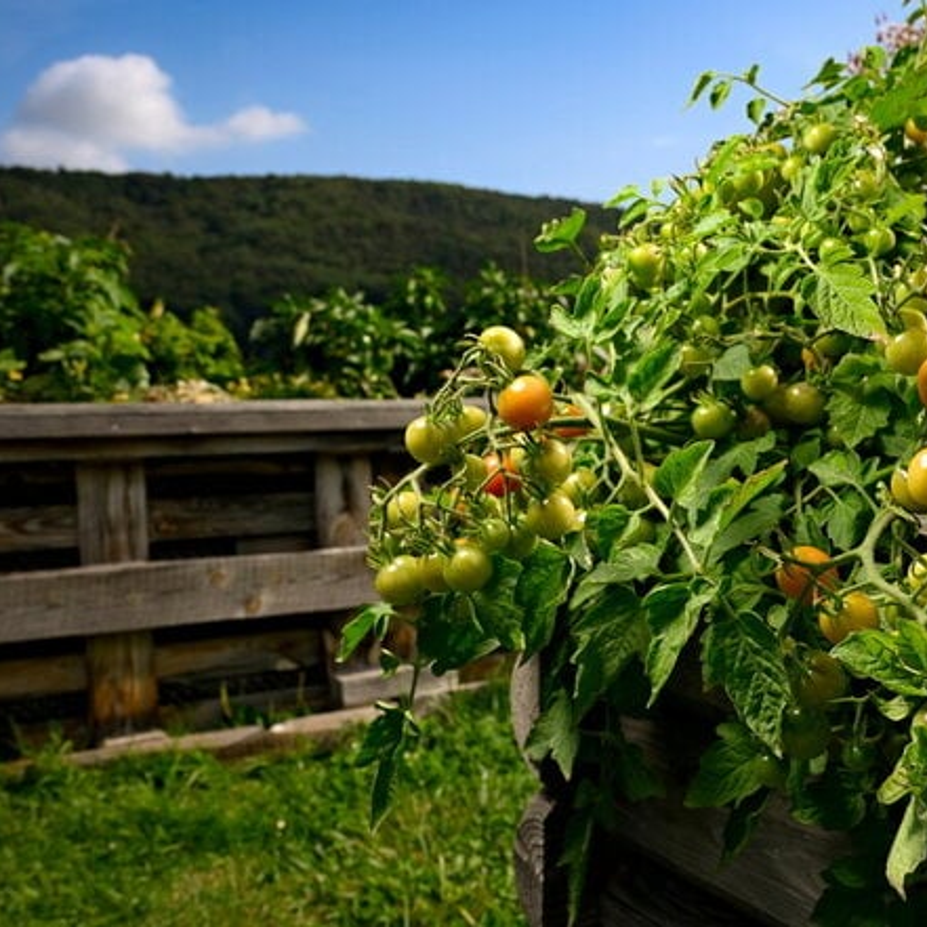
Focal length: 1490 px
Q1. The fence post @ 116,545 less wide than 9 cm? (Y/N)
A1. N

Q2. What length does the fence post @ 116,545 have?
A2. 65 cm

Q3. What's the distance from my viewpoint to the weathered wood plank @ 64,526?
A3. 354 cm

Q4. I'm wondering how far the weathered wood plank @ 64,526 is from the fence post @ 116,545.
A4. 13 cm

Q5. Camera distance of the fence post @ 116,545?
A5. 357 cm

